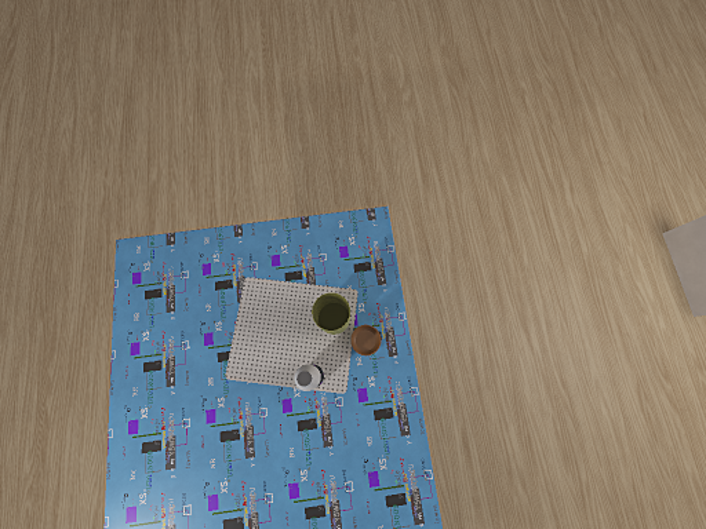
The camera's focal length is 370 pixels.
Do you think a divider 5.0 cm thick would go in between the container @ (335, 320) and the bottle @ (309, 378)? Yes
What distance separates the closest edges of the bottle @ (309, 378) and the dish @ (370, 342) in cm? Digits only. 9.2
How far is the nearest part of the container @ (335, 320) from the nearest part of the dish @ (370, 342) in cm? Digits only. 1.9
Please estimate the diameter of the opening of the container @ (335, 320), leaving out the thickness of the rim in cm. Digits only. 8.6
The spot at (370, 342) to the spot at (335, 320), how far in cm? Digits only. 10.5
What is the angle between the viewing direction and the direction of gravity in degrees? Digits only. 15
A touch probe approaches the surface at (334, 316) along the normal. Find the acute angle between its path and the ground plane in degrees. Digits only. 90
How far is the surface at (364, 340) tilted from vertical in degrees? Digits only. 89
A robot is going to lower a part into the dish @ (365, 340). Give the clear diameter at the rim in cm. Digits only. 7.2
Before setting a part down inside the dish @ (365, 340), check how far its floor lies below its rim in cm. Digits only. 1.2
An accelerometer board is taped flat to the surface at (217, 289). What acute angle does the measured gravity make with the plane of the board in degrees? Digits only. 90
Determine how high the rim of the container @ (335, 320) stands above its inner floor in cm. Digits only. 12.4
